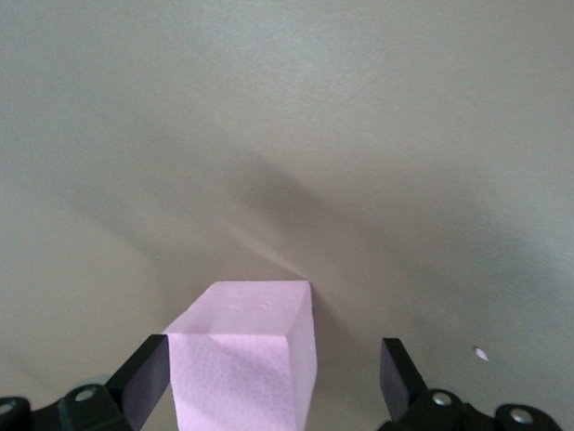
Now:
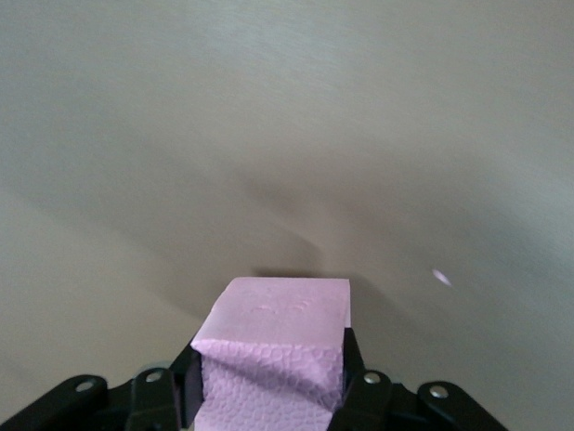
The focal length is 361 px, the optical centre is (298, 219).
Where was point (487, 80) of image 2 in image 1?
[540, 175]
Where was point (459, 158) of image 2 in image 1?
[507, 244]
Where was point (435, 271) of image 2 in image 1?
[476, 348]
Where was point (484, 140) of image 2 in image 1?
[533, 230]
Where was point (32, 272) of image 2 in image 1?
[78, 317]
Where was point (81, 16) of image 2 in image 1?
[152, 87]
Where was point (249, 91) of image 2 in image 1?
[308, 167]
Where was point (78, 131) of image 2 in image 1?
[137, 190]
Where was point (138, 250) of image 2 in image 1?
[185, 305]
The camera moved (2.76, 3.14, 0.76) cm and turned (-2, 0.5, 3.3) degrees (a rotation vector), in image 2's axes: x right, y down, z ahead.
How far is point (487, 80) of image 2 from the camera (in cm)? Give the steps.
Same point in image 1: (540, 175)
Lens distortion: small
Without the rotation = (540, 175) rotated by (2, -0.5, -3.3) degrees = (533, 149)
Disparity in y = 149 - 80 = 69 px
Pixels from centre = 149 - 219 = -70 px
Depth = (focal length * move down - pixels from centre * move ahead) / disparity = (361 * 3.14 - (-70) * 0.76) / 69 = (1133.54 - (-53.2)) / 69 = 1186.74 / 69 = 17.2 cm
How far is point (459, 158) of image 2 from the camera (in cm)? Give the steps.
Same point in image 1: (507, 244)
Lens distortion: small
Without the rotation = (507, 244) rotated by (2, -0.5, -3.3) degrees = (503, 219)
Disparity in y = 219 - 158 = 61 px
Pixels from centre = 219 - 219 = 0 px
Depth = (focal length * move down - pixels from centre * move ahead) / disparity = (361 * 3.14 - 0 * 0.76) / 61 = (1133.54 - 0) / 61 = 1133.54 / 61 = 18.6 cm
